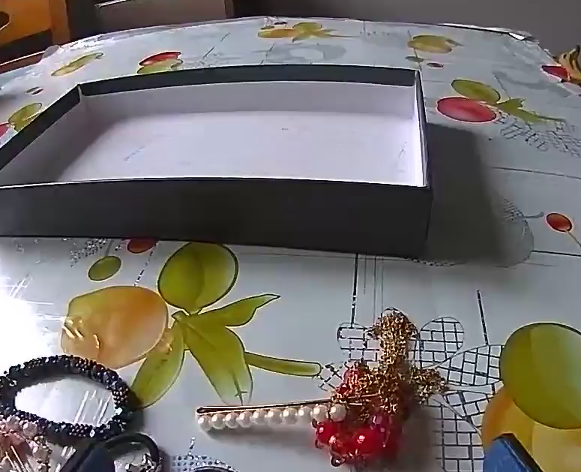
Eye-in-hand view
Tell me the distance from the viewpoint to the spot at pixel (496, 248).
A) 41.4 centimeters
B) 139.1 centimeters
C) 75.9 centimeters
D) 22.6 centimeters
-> D
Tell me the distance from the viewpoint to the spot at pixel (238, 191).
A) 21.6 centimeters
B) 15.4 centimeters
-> A
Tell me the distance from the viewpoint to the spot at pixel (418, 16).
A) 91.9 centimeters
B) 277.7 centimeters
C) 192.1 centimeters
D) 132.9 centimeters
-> D
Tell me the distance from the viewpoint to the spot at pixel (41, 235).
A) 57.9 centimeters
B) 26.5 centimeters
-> B
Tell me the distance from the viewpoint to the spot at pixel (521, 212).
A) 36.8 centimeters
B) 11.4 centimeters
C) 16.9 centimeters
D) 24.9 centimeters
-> D
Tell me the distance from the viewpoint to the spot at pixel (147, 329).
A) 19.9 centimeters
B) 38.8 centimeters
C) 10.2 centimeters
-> A
